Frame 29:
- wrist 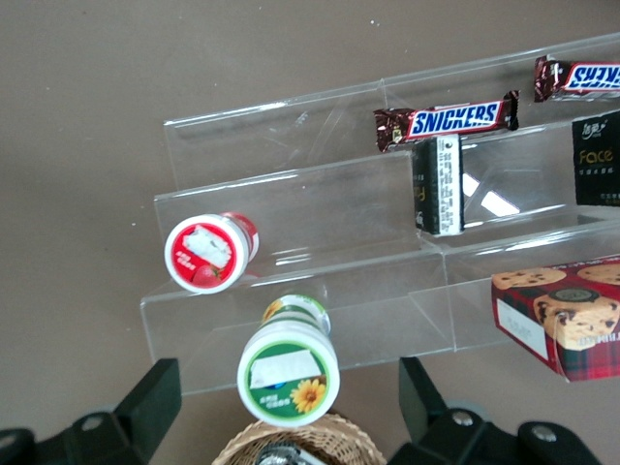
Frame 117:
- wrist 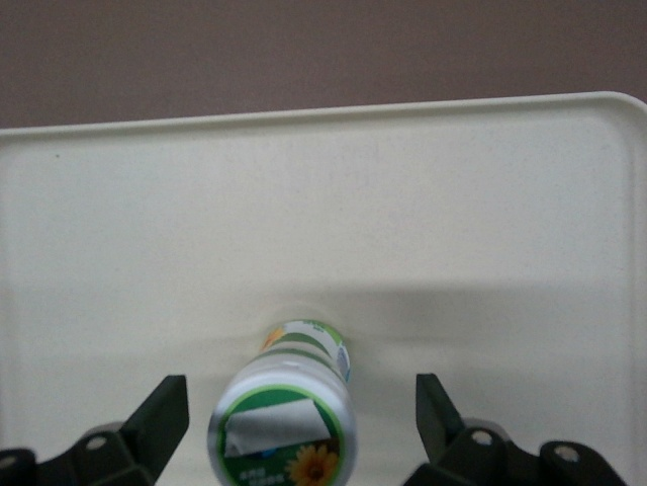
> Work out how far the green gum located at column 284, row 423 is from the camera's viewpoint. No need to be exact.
13 centimeters.
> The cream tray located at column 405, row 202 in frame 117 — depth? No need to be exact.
22 centimeters.
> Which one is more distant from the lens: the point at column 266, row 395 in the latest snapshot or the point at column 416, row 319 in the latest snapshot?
The point at column 416, row 319 in the latest snapshot.
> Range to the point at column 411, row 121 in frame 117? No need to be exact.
21 centimeters.
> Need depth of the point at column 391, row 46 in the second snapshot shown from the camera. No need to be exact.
21 centimeters.
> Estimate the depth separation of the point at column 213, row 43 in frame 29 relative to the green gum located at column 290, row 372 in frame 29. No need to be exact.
21 centimeters.
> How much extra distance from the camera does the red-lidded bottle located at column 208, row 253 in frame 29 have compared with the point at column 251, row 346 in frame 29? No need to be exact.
6 centimeters.
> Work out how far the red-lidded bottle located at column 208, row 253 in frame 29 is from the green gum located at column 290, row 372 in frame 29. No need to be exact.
10 centimeters.
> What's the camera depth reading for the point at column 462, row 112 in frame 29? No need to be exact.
36 centimeters.
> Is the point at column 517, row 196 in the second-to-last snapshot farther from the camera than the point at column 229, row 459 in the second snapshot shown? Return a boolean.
True
